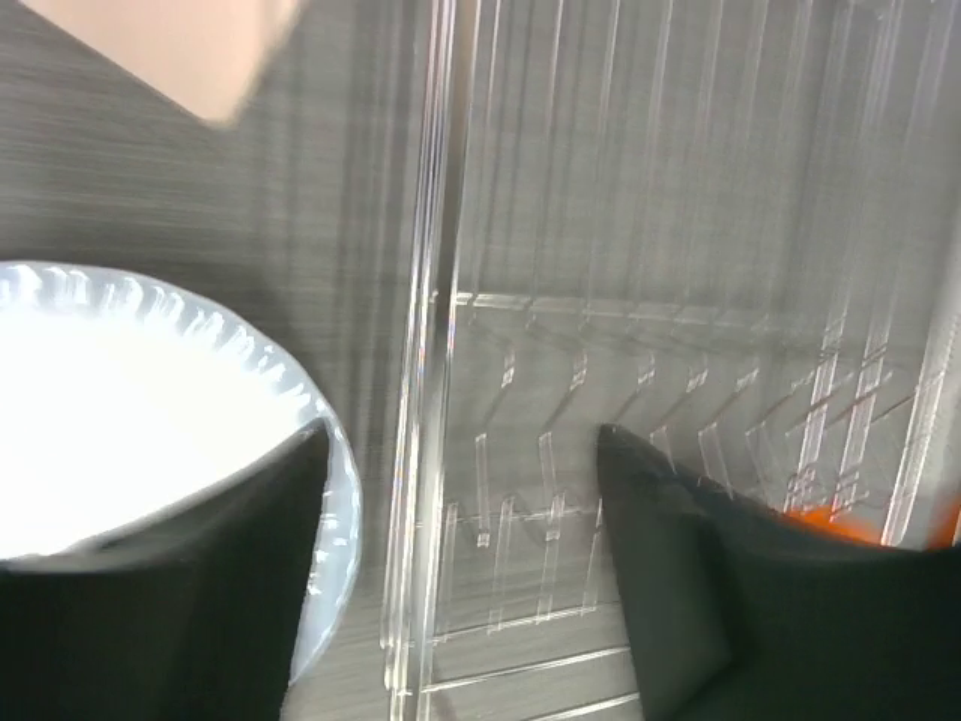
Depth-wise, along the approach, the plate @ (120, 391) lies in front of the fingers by 5.2 centimeters.
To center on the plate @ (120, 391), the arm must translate left.
